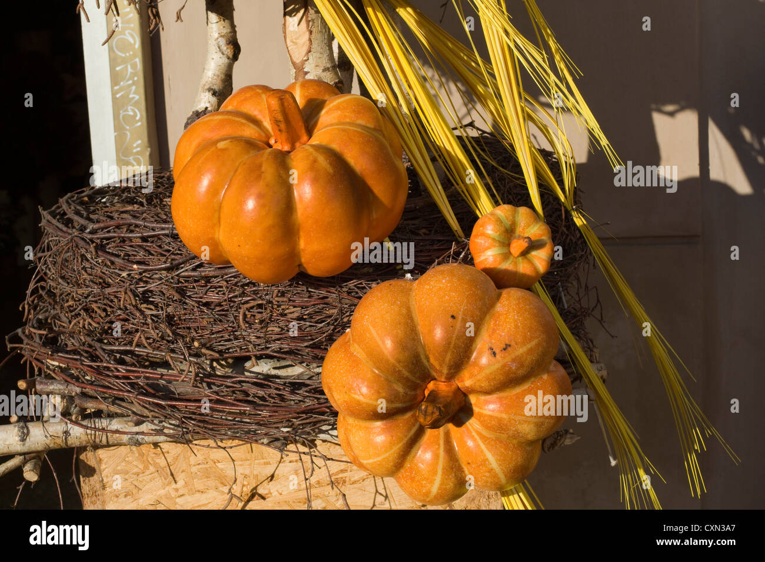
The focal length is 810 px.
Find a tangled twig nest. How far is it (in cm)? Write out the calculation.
Position in the image: (223, 317)
Edges: (7, 340), (586, 285)
Span in the image = √((586 - 7)² + (340 - 285)²) = 582 px
Actual span ≈ 60.4 cm
Distance from the camera = focal length × actual span / span in the image = 810 × 60.4 / 582 = 84.1 cm
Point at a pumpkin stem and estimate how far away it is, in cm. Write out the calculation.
Position in the image: (285, 121)
Edges: (277, 89), (293, 150)
Span in the image = √((293 - 277)² + (150 - 89)²) = 63 px
Actual span ≈ 6.0 cm
Distance from the camera = focal length × actual span / span in the image = 810 × 6.0 / 63 = 77.1 cm
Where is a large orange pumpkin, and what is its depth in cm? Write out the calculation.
Position in the image: (445, 384)
Edges: (344, 445), (551, 317)
Span in the image = √((551 - 344)² + (445 - 317)²) = 243 px
Actual span ≈ 21.7 cm
Distance from the camera = focal length × actual span / span in the image = 810 × 21.7 / 243 = 72.3 cm
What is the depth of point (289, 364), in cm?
83.5
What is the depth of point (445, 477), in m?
0.727
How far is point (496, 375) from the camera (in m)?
0.709
